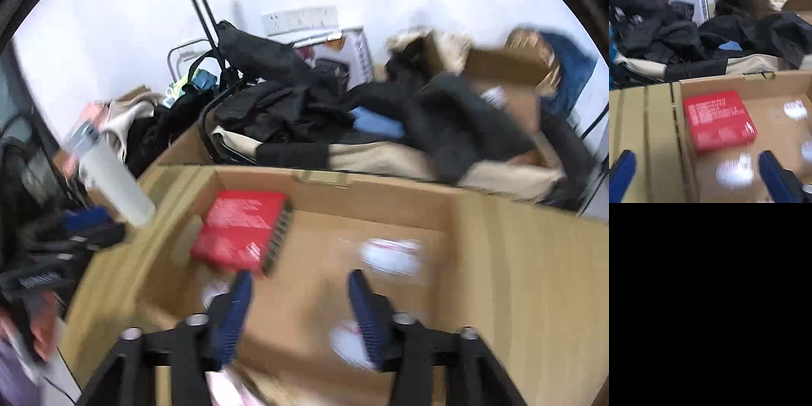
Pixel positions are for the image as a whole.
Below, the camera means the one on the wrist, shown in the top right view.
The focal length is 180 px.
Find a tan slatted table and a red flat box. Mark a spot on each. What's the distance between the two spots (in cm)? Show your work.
Tan slatted table: pixel (645, 181), depth ≈ 25.8 cm
Red flat box: pixel (719, 121), depth ≈ 28.6 cm
Difference across the image ≈ 15.1 cm
Depth difference = 28.6 − 25.8 = 2.8 cm
Total distance = √(difference across the image² + depth difference²) = √(15.1² + 2.8²) = 15.4 cm
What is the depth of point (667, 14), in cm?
54.1
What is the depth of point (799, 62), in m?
0.431
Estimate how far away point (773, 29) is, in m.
0.416
